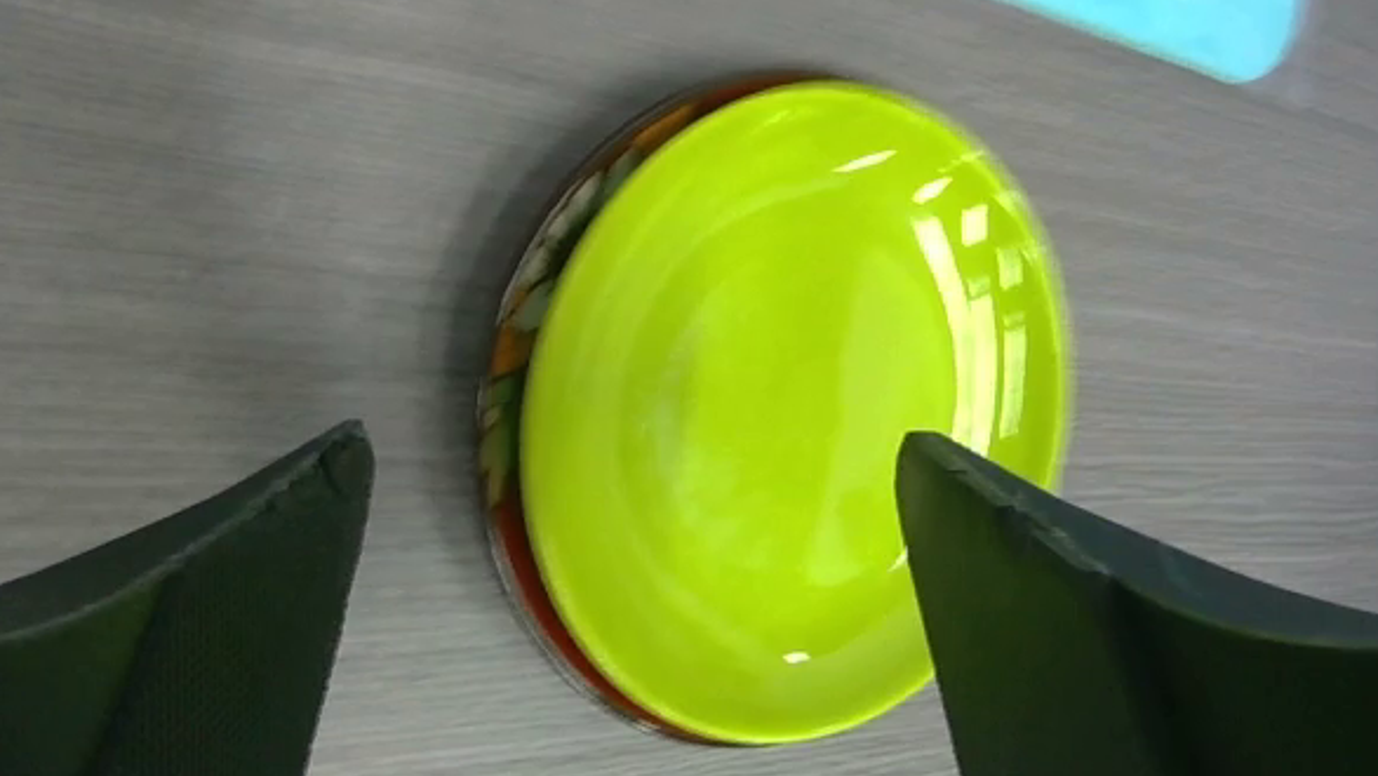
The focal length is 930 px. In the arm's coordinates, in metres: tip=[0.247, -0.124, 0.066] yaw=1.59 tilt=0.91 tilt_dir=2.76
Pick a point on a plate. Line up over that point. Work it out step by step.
Plate: at (819, 281)
Where the gripper would land: (561, 416)
Gap right in the picture ≈ 0.072 m
Gap up in the picture ≈ 0.026 m
Picture right, in the arm's axes = (cos(yaw), sin(yaw)) = (cos(1.59), sin(1.59)) = (-0.019, 1.000)
Picture up, in the arm's axes = (-sin(yaw), cos(yaw)) = (-1.000, -0.019)
Move = gap right × picture right + gap up × picture up = 0.072 × (-0.019, 1.000) + 0.026 × (-1.000, -0.019) = (-0.027, 0.072) m
New position = tip + move = (0.247, -0.124) + (-0.027, 0.072) = (0.220, -0.052) m
Distance to move = √((-0.027)² + 0.072²) = 0.077 m
Lined up before the move (within 0.02 m)? 0.077 ≥ 0.02, so no
